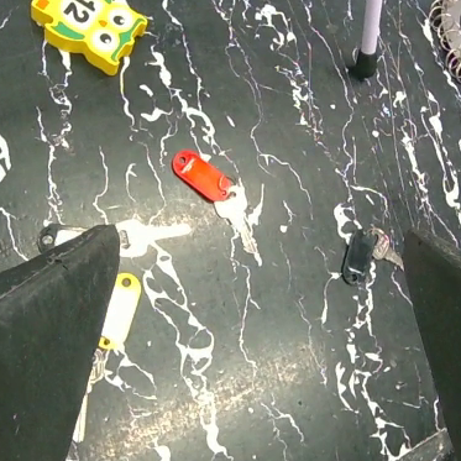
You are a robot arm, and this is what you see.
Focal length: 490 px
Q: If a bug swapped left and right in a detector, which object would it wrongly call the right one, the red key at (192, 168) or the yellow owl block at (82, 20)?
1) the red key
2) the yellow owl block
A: 2
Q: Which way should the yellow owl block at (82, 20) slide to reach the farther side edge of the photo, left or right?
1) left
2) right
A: 2
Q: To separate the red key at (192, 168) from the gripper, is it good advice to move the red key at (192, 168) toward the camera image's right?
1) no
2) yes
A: 1
